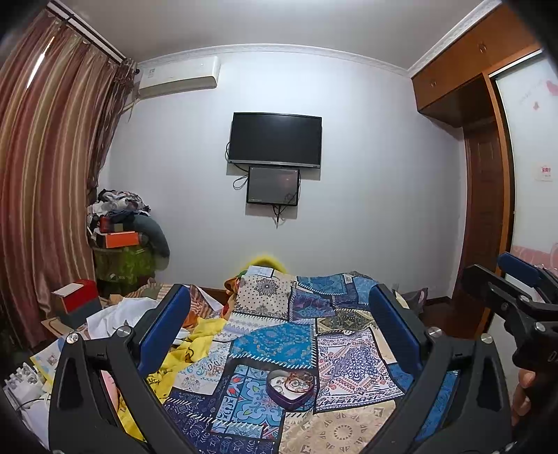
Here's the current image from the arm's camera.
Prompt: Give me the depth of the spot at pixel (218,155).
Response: Roughly 1.67 m

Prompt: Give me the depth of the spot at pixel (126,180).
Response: Roughly 1.66 m

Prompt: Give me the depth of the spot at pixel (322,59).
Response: Roughly 1.61 m

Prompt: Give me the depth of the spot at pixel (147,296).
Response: Roughly 1.01 m

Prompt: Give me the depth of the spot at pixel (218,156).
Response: Roughly 1.68 m

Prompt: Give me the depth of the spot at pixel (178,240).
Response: Roughly 1.72 m

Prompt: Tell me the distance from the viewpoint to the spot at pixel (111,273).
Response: Roughly 1.26 m

